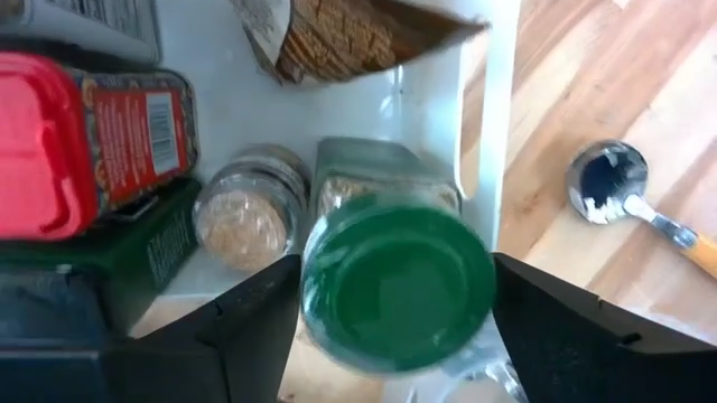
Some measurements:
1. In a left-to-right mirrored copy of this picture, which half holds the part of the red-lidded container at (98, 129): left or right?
right
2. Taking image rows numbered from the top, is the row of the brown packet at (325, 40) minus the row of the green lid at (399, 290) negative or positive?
negative
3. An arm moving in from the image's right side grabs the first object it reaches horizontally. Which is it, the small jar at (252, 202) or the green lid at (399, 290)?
the green lid
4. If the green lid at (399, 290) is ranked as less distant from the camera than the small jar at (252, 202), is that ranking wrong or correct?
correct
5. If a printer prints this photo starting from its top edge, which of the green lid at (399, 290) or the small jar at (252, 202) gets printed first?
the small jar
